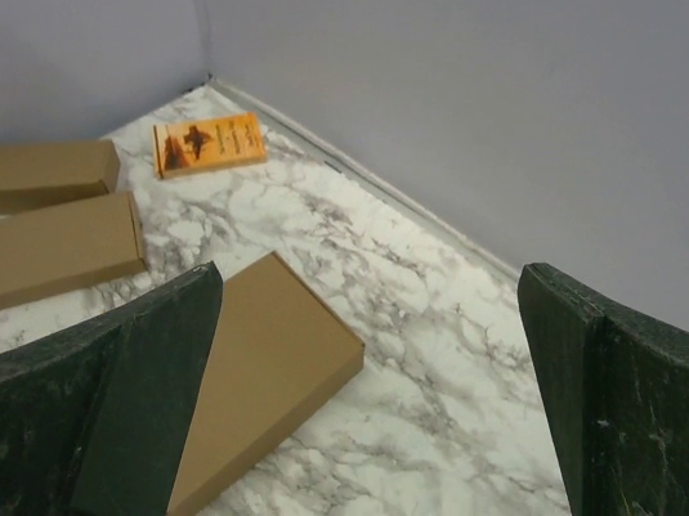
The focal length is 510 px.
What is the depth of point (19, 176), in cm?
71.9
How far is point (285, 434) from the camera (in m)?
0.570
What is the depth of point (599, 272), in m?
0.687
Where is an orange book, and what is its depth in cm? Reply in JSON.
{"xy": [226, 142], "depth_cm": 85.7}
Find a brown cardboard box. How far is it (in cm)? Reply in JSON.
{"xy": [50, 251], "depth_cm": 66.8}
